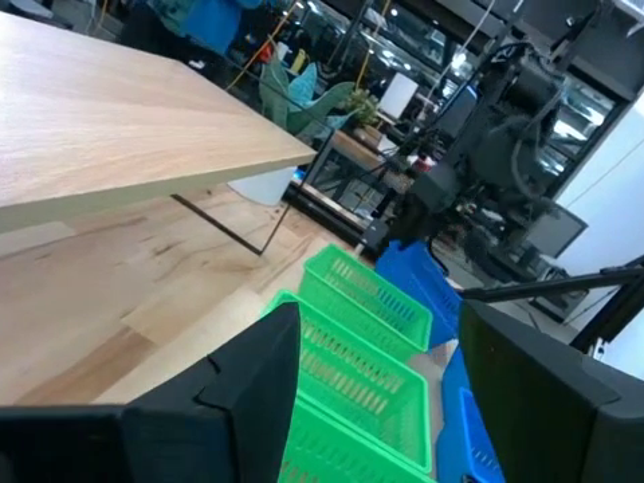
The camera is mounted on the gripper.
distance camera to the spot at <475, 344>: 0.09 meters
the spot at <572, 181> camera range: 3.40 meters
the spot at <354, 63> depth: 3.43 meters
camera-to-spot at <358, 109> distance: 2.02 meters
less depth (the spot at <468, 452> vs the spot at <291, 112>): the spot at <468, 452>
